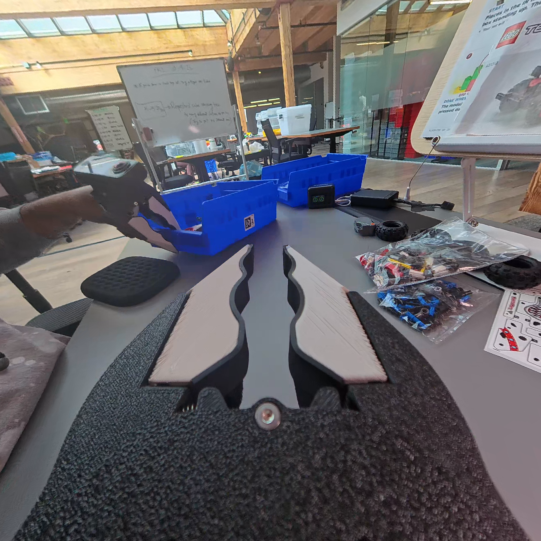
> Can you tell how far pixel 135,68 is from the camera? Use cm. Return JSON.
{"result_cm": 185.6}
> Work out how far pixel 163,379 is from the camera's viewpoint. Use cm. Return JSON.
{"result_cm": 6.3}
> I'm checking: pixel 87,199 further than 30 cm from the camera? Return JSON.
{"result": true}
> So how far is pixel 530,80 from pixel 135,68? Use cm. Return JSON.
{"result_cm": 256.4}
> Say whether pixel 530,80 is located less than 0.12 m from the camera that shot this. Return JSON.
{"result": false}
